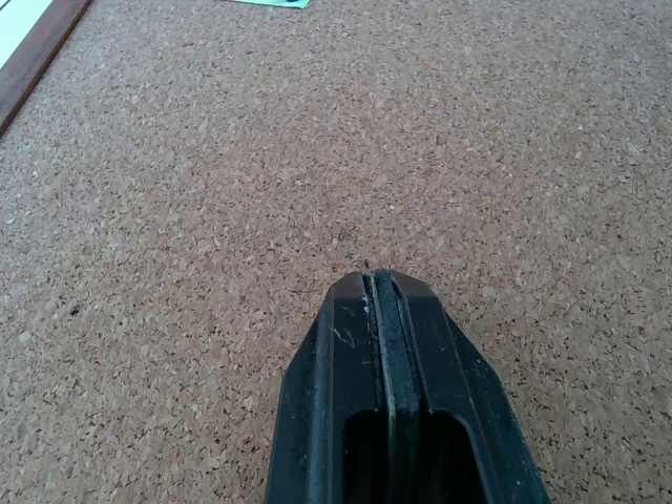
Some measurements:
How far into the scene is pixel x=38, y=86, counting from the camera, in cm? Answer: 16.7 cm.
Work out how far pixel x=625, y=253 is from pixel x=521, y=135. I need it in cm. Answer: Looks like 4.8 cm.
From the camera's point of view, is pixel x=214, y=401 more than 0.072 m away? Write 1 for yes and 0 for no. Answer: 1
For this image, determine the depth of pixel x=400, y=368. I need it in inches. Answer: Around 2.5 in.
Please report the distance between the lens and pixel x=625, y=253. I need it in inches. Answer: I'd say 4.3 in.
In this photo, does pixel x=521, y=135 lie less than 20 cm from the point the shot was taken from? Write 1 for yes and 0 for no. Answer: 1
